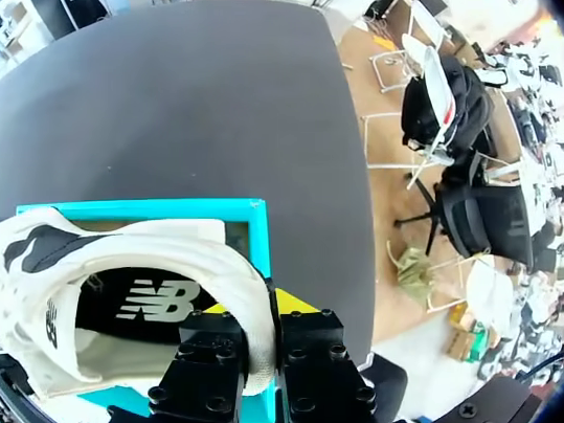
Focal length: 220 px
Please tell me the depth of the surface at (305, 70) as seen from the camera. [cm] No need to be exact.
Estimated at 42cm.
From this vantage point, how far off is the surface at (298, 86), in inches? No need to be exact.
Its depth is about 16in.
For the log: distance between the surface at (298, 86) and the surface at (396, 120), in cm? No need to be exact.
Somewhere around 138cm.
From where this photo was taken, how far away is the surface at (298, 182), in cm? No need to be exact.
Maybe 38cm.
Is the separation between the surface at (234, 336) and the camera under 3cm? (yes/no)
No
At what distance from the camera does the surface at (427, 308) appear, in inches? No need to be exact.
I'd say 52in.
